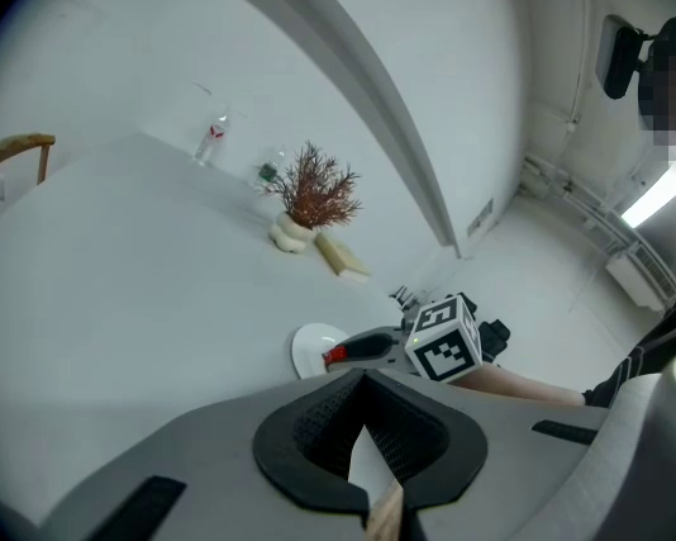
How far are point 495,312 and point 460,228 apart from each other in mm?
1454

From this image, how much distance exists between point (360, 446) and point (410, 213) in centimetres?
163.0

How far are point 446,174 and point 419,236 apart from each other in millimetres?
776

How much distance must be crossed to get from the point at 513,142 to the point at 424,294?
241.5cm

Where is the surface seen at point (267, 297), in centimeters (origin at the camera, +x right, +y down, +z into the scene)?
(-11.8, 4.4, 31.5)

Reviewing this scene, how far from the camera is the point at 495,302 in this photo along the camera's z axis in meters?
2.247

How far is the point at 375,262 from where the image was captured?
1.761 m

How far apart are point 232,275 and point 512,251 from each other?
338.0 centimetres

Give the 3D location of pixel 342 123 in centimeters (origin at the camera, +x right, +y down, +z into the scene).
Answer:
(0.7, -69.8, 79.0)

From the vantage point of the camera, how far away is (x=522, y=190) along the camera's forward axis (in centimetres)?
214.4

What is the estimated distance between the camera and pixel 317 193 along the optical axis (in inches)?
16.99

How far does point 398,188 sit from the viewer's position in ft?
4.121

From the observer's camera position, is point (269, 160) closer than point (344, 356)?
No

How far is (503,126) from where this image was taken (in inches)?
42.05

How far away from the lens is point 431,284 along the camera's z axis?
2815 mm

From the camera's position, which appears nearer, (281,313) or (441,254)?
(281,313)

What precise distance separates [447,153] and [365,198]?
0.633 meters

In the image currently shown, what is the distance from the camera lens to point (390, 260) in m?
1.879

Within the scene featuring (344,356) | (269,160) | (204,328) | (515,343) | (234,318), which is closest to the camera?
(204,328)

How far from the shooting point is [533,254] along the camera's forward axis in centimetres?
199.7

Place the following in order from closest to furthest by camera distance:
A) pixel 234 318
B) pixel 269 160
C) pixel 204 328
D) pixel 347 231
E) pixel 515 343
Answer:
pixel 204 328 < pixel 234 318 < pixel 269 160 < pixel 347 231 < pixel 515 343

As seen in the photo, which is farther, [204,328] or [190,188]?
[190,188]

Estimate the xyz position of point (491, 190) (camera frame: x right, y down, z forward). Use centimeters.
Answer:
(173.2, -93.9, 171.1)
